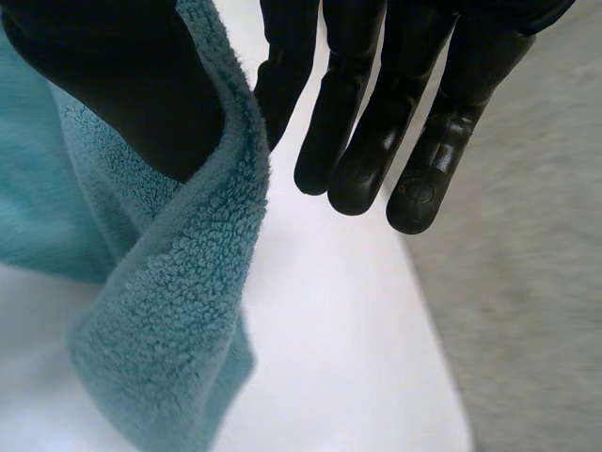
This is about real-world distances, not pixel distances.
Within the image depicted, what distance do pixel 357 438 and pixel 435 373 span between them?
0.881 ft

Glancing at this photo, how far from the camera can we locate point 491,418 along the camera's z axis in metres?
0.66

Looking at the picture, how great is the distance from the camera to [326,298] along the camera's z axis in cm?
48.5

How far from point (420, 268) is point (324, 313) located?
31.7 centimetres

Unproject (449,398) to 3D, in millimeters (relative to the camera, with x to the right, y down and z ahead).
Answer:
(272, 316, 661)

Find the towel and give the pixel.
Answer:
(170,312)

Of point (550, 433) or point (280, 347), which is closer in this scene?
point (280, 347)

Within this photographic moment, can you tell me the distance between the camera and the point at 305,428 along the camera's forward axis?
386 millimetres

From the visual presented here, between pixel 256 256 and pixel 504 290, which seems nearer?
pixel 256 256

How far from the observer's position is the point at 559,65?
0.55 metres

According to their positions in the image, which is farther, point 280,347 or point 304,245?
point 304,245

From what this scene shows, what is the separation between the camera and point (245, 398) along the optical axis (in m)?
0.35

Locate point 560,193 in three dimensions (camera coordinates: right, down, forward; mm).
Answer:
(402, -45, 563)

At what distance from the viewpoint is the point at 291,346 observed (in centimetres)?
41.1

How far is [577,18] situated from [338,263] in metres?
0.49

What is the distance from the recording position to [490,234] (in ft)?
2.07

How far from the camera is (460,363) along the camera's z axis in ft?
2.25

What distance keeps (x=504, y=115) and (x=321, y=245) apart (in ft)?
1.23
